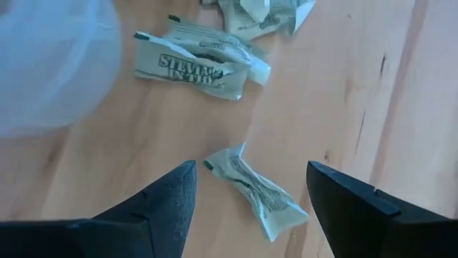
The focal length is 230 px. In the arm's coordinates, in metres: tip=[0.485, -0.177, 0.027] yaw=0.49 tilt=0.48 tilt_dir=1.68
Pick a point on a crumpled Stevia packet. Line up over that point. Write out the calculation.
Crumpled Stevia packet: pixel (255, 190)
Where the gripper would land: (244, 165)
Offset right in the image: about 0.007 m
Offset up in the image: about -0.014 m
Image right, in the arm's axes = (cos(yaw), sin(yaw)) = (cos(0.49), sin(0.49)) = (0.882, 0.471)
Image up, in the arm's axes = (-sin(yaw), cos(yaw)) = (-0.471, 0.882)
Move = offset right * image right + offset up * image up = 0.007 * (0.882, 0.471) + (-0.014) * (-0.471, 0.882) = (0.013, -0.009) m
Goal = tip + move = (0.485, -0.177) + (0.013, -0.009) = (0.498, -0.186) m
Distance to move = sqrt(0.013^2 + (-0.009)^2) = 0.016 m
Lined up before moving (within 0.02 m)? 0.016 < 0.02, so yes
